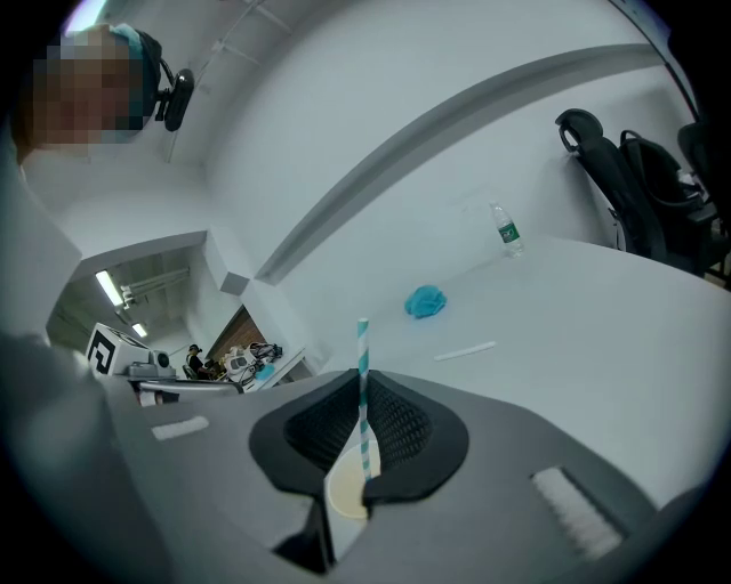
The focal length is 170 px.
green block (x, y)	green block not found
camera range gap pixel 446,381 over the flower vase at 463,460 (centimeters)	no flower vase in this image
pixel 258,254 camera depth (centimeters)	123
